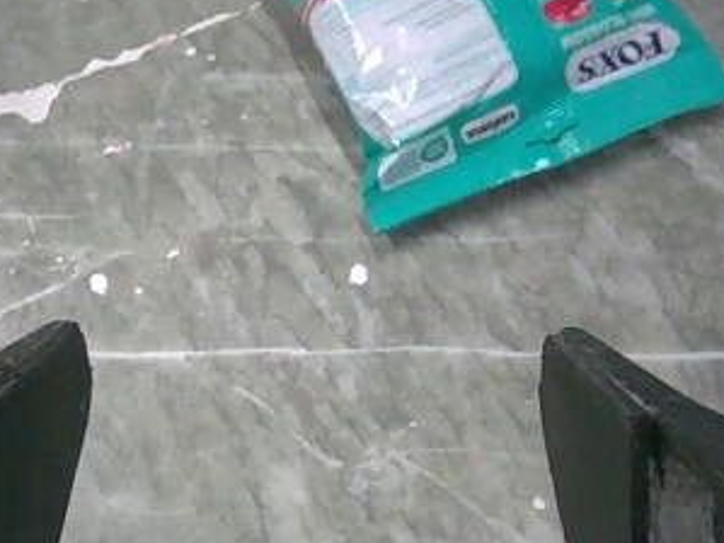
### Range to the spot at pixel <381, 311>?
1: 167 mm
2: 336 mm
3: 674 mm
4: 1356 mm
2: 336 mm

### From where this photo was taken, how far away is the spot at pixel <504, 510>?
1: 170 mm
2: 316 mm
3: 1090 mm
4: 587 mm
2: 316 mm

### What's the z-distance of the spot at pixel <553, 163> from the camera?
1: 152 mm
2: 330 mm
2: 330 mm

### What's the depth to the spot at pixel <715, 224>?
1: 676 mm
2: 333 mm
3: 474 mm
2: 333 mm

### How far does the spot at pixel <226, 459> sit from the spot at pixel <558, 536>?
1: 315 mm
2: 525 mm
3: 188 mm
4: 113 mm
4: 113 mm

### I need the actual distance from the spot at pixel <378, 355> to the spot at pixel <553, 163>, not the on-screen one.
1: 90 mm
2: 150 mm
3: 418 mm
4: 250 mm
1: 90 mm

### If I'm looking through this camera, how far away is the spot at pixel <378, 355>?
1: 332 mm
2: 37 mm
3: 159 mm
4: 76 mm
1: 332 mm

